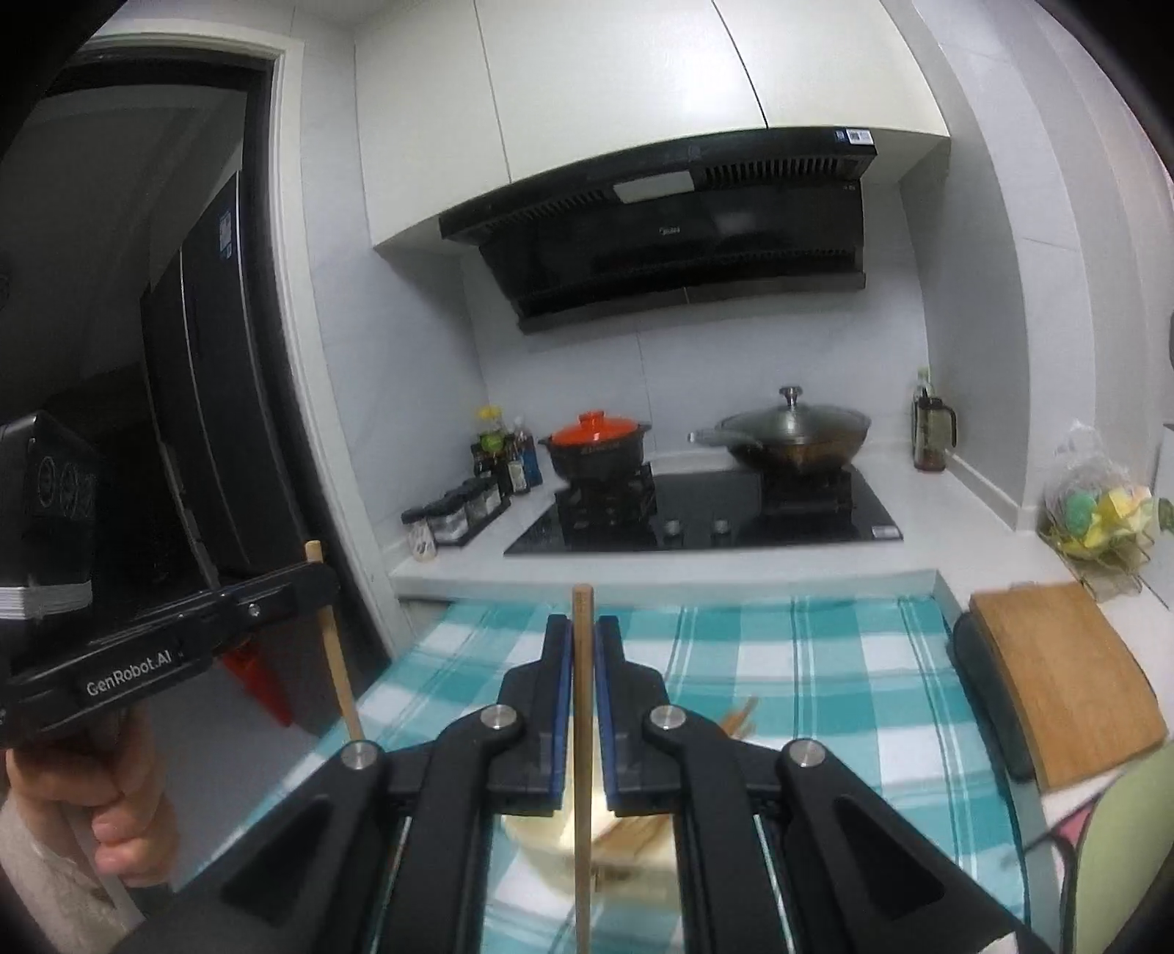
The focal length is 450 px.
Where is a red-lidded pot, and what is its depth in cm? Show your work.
Position in the image: (596, 448)
Edge pixels: (548, 448), (642, 443)
Span in pixels = √((642 − 548)² + (448 − 443)²) = 94 px
Real span ≈ 20.0 cm
Depth = focal length × real span ÷ span in pixels = 450 × 20.0 ÷ 94 = 95.7 cm
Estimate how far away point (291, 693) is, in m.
1.334
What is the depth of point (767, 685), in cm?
49.5
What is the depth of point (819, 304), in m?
0.923
